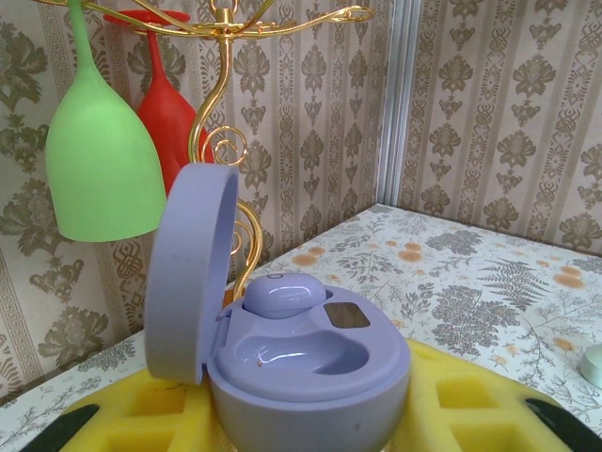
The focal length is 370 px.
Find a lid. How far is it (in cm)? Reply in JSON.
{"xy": [186, 280], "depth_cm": 5.2}
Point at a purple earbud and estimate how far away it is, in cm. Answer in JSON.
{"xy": [280, 296], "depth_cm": 8.7}
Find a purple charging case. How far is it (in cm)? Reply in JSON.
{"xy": [310, 377], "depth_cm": 5.8}
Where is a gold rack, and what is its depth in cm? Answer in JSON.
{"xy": [224, 30], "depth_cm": 27.2}
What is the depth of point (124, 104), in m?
0.268
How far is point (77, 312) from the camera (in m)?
0.388
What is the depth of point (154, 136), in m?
0.349
